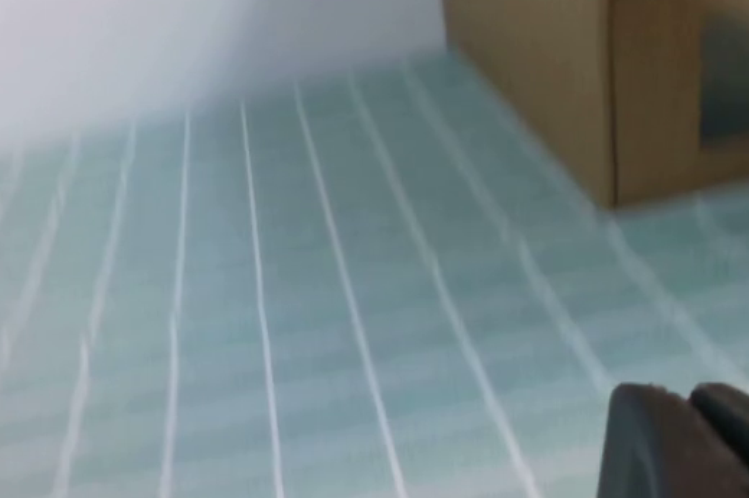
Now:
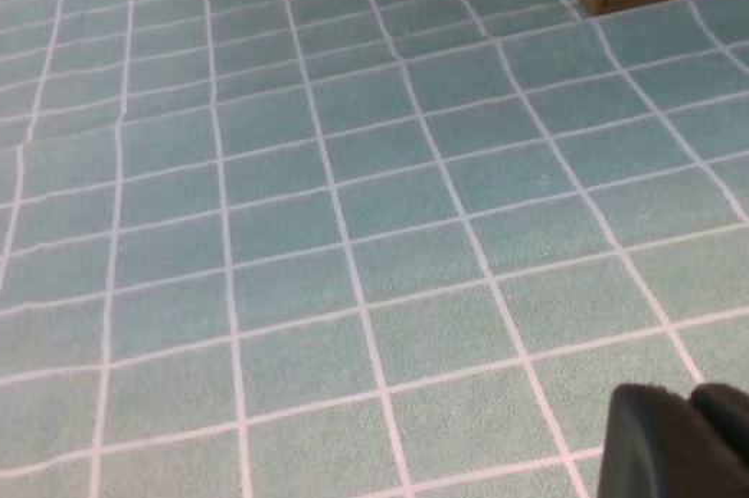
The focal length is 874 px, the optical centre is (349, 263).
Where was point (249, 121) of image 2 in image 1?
[293, 310]
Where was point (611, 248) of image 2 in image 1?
hidden
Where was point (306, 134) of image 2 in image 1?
[345, 323]
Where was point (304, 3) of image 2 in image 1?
[340, 197]
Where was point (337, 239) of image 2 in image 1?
[377, 427]
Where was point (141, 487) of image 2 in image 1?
out of view
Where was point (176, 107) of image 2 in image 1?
[225, 297]
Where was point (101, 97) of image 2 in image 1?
[156, 288]
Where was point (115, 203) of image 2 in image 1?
[170, 392]
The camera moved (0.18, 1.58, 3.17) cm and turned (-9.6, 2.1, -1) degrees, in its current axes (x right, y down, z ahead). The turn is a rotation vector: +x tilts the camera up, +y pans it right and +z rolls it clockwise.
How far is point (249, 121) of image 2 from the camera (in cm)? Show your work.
In image 1: (293, 310)
Lens distortion: small
Without the rotation = (293, 310) rotated by (9.6, -2.1, 1) degrees = (261, 162)
Parallax in y = 162 - 121 = 41 px
Pixels from centre = 162 - 263 = -101 px
Depth = (focal length × move down - pixels from centre × move ahead) / parallax = (874 × 1.58 - (-101) × 3.17) / 41 = (1380.92 - (-320.17)) / 41 = 1701.09 / 41 = 41.5 cm
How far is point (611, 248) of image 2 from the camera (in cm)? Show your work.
In image 1: hidden, so can't triangulate
Depth ≈ 30.8 cm
